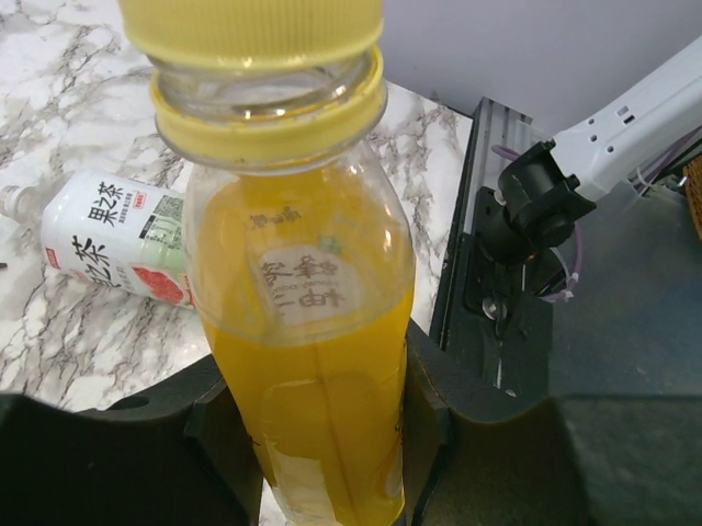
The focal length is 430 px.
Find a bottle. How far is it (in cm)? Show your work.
Pixel: (108, 229)
Edge pixels: (86, 280), (115, 176)
Apparent size = sqrt((115 - 86)^2 + (280 - 176)^2) = 108 px
Actual size ≈ 8.9 cm
Depth = focal length * actual size / apparent size = 430 * 8.9 / 108 = 35.4 cm
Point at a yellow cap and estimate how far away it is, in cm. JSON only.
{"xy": [289, 137], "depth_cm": 5.6}
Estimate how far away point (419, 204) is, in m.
0.55
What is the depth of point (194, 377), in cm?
8.6
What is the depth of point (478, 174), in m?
0.61
